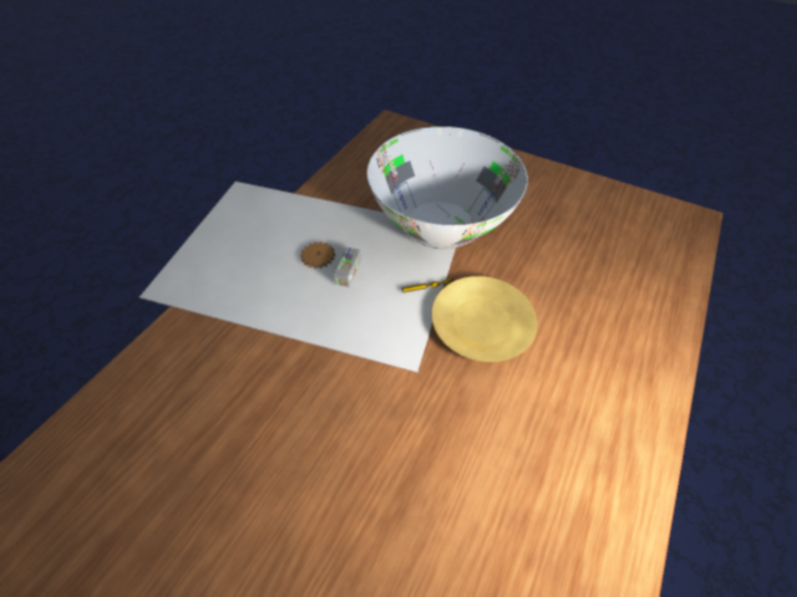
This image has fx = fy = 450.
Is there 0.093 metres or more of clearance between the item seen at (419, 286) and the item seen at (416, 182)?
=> no
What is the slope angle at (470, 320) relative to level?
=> about 0 deg
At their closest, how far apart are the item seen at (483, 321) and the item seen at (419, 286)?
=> about 0.010 metres
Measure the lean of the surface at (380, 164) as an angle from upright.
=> about 21 deg
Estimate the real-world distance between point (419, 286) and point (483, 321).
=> about 0.112 metres
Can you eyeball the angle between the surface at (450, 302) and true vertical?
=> about 69 deg
